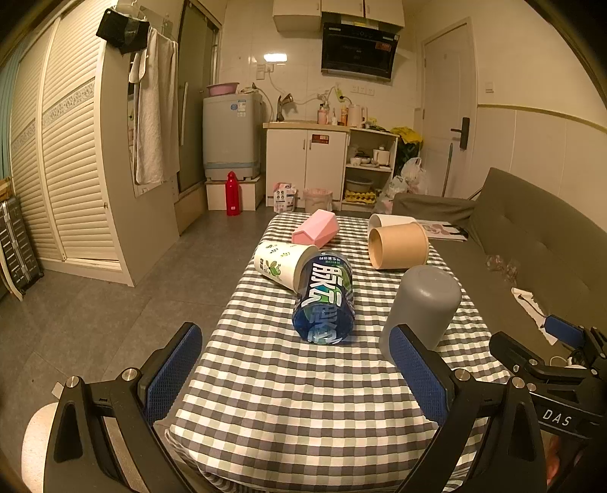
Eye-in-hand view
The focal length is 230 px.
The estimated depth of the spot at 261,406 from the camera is 18.5 centimeters.
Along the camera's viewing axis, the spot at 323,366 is 22.9 centimeters out.
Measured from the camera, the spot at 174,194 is 149.8 centimeters away.
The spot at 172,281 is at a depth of 114.4 centimeters.
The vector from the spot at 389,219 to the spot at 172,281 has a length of 112.6 centimeters.
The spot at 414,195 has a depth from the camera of 118.9 centimeters.
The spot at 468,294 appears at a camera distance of 65.0 centimeters.
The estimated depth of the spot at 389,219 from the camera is 43.5 centimeters.
